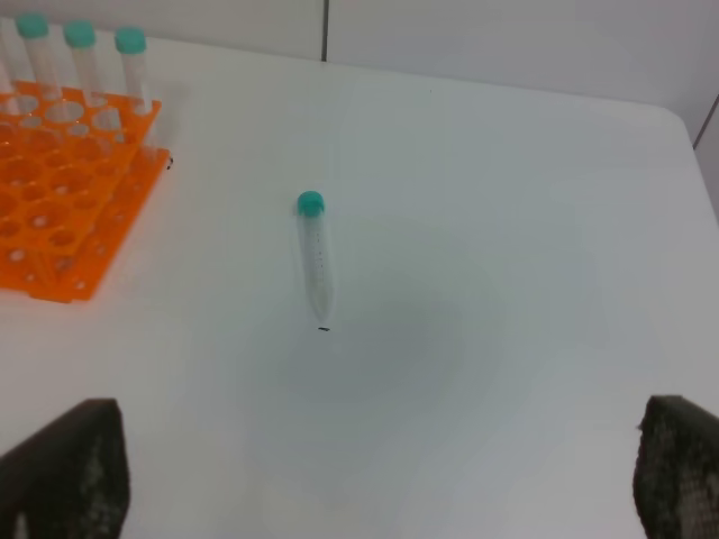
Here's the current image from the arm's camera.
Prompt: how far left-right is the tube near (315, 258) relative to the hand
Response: left by 0.026 metres

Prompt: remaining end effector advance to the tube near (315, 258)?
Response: 0.383 metres

